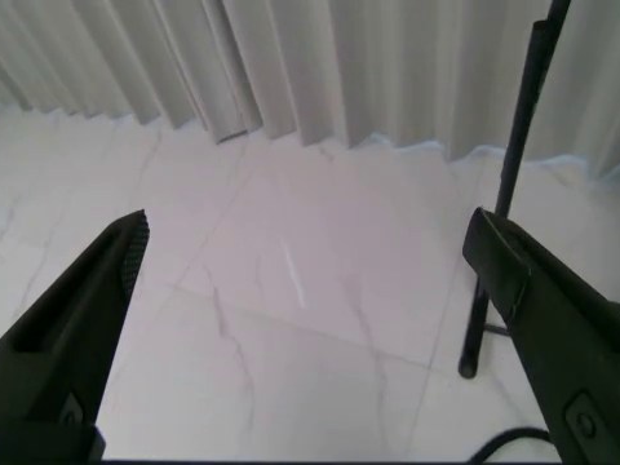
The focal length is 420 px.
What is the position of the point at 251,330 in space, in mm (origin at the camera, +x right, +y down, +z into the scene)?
(-175, 288, 1222)

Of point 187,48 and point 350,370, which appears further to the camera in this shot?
point 187,48

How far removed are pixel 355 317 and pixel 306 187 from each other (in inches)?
21.87

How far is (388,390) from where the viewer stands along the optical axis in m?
1.063

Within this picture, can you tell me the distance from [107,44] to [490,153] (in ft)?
5.171

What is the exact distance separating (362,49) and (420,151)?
436 mm

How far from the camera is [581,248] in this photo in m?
1.238

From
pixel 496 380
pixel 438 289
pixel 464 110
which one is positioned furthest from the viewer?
pixel 464 110

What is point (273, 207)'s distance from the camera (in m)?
1.521

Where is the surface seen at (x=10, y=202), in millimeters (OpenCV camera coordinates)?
(-1378, -141, 1802)

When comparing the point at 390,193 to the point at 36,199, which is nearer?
the point at 390,193

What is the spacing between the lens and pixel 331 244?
1.378 meters

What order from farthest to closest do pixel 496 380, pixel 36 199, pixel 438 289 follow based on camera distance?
pixel 36 199 > pixel 438 289 > pixel 496 380

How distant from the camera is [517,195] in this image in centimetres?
138.6

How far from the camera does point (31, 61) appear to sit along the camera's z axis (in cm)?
195.1

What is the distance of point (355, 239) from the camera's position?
1.379 meters

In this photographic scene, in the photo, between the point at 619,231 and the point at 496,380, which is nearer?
the point at 496,380

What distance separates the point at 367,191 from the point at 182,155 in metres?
0.840

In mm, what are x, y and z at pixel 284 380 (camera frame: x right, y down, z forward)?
(-69, 396, 1113)

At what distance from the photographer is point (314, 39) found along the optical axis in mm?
1376

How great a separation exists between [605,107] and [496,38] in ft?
1.199

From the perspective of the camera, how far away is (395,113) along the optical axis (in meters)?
1.506

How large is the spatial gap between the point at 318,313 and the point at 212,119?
0.981m
